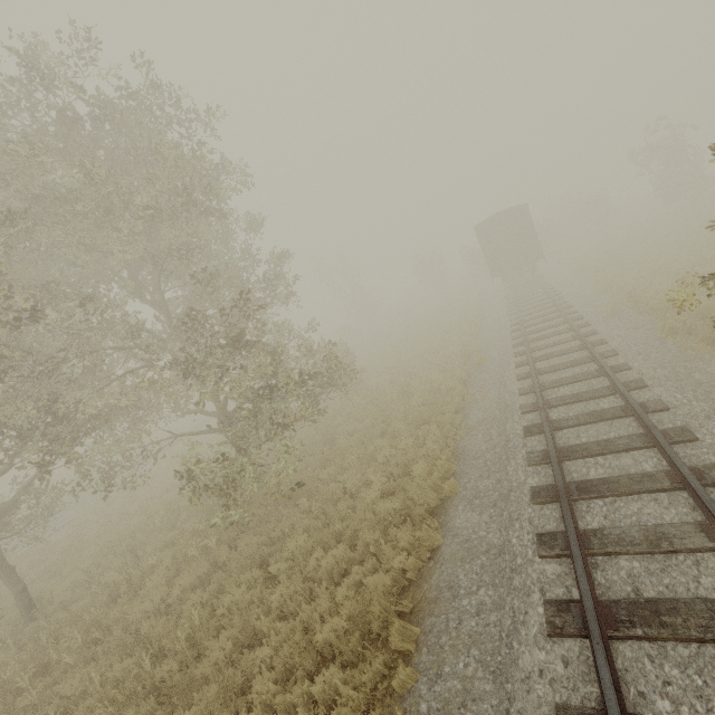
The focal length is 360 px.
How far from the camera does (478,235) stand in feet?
78.3

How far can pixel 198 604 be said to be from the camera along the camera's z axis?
24.3ft

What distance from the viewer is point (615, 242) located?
83.6ft

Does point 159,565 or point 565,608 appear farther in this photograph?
point 159,565

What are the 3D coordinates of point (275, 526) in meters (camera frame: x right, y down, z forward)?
(-2.15, 4.43, 9.35)

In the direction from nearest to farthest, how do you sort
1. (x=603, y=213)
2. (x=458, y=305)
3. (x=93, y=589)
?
(x=93, y=589) → (x=458, y=305) → (x=603, y=213)

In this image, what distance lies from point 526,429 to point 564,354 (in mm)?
4180

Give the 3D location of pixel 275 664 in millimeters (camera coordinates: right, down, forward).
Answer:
(-1226, 4577, 5336)

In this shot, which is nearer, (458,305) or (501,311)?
(501,311)

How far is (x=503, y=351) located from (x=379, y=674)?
10906 mm

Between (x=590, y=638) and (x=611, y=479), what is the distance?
2549 mm

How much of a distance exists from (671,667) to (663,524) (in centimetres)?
171

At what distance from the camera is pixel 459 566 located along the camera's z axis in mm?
5379

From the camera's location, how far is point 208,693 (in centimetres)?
497

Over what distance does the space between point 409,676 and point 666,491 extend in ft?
13.7

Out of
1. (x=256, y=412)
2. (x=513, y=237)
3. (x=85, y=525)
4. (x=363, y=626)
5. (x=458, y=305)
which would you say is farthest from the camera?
(x=458, y=305)

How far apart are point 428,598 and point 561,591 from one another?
6.15ft

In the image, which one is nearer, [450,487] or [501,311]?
[450,487]

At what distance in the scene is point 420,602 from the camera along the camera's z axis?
5453 millimetres

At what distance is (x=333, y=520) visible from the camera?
27.8ft

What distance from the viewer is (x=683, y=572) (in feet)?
12.8

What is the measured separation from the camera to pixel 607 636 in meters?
3.60
